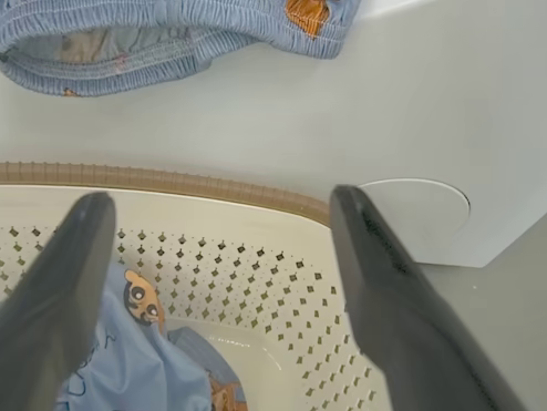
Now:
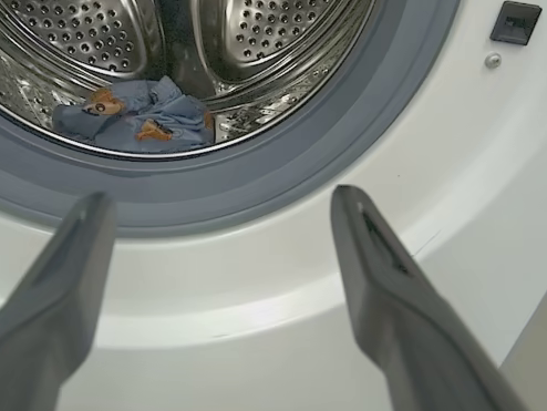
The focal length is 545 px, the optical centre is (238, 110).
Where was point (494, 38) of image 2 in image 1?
out of view
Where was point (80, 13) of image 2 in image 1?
out of view
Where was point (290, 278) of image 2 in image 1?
out of view
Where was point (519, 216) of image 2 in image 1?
out of view
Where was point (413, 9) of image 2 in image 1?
out of view
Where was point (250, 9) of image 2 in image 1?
out of view
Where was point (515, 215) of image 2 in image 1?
out of view
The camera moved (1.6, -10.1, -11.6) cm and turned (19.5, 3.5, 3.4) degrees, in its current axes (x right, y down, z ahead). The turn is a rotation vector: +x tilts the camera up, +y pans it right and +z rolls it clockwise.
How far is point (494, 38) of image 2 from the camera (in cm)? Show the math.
Match in image 1: out of view, so can't triangulate
Estimated depth: about 29.1 cm
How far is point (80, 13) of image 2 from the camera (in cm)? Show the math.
Match in image 1: out of view, so can't triangulate
Estimated depth: about 61.5 cm
